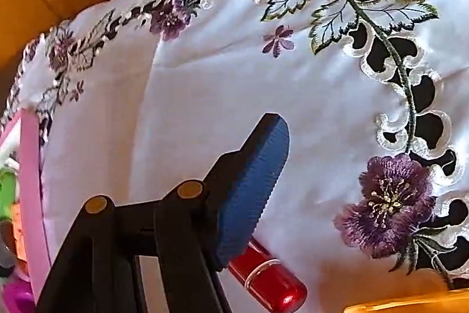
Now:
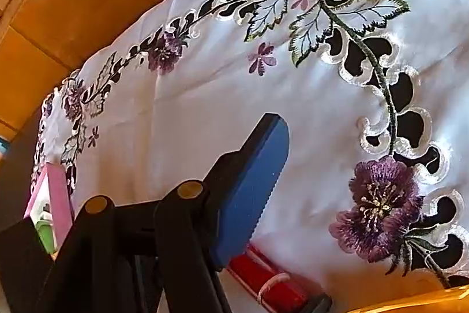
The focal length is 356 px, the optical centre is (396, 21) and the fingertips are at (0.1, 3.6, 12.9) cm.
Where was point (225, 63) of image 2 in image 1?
[238, 39]
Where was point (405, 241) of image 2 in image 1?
[413, 240]
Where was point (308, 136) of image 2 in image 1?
[320, 125]
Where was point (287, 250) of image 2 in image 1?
[284, 236]
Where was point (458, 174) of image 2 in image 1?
out of view
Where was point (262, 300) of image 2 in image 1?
[250, 285]
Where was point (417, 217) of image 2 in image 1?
[428, 216]
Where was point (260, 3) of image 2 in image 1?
out of view
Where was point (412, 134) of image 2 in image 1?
[430, 135]
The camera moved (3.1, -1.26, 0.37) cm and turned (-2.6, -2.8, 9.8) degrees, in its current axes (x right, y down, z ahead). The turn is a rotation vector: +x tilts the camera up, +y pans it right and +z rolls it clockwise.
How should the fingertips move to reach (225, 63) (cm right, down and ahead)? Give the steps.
Same point in image 1: (238, 39)
Lens distortion: too large to triangulate
Depth by eye ≈ 27.8 cm
Right of the camera ≈ -14.6 cm
Down from the camera ≈ 3.6 cm
Offset = (right, down, depth) − fingertips = (-14.6, 3.6, 27.8) − (0.1, 3.6, 12.9) = (-14.7, 0.0, 14.9) cm
If I closed now, would that point be between the fingertips? no
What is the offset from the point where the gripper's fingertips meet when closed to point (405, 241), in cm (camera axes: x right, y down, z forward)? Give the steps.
Same point in image 1: (413, 240)
Lens distortion: too large to triangulate
Depth by eye ≈ 16.4 cm
Right of the camera ≈ 0.5 cm
Down from the camera ≈ 11.8 cm
Offset = (right, down, depth) − fingertips = (0.5, 11.8, 16.4) − (0.1, 3.6, 12.9) = (0.4, 8.2, 3.5) cm
If I closed now, would that point be between the fingertips? no
